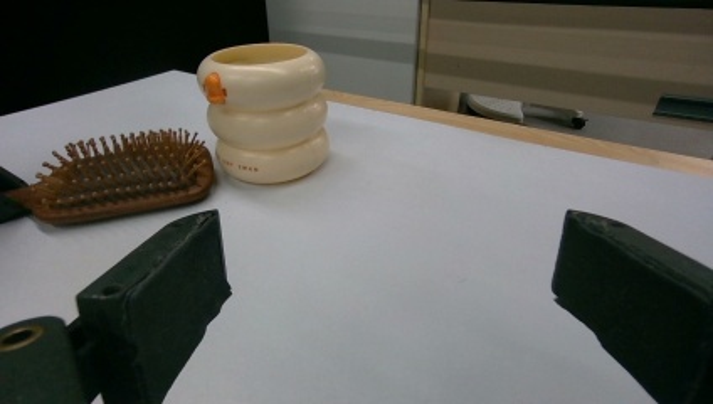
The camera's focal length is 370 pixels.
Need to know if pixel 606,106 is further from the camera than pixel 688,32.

Yes.

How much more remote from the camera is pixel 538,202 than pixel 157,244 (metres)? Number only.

0.212

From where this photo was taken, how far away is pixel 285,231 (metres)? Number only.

0.261

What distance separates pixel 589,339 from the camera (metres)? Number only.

0.182

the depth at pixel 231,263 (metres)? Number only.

0.234

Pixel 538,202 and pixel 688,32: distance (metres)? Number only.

1.185

